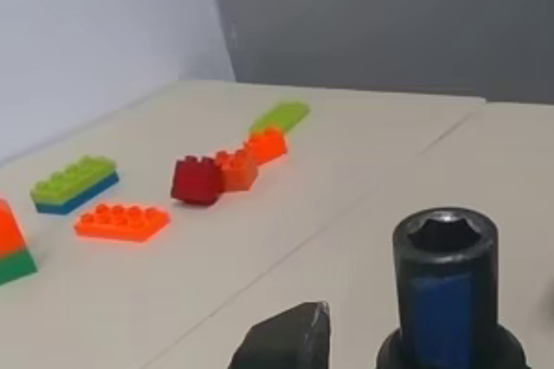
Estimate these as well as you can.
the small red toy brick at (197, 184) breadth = 3 cm
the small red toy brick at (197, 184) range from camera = 49 cm
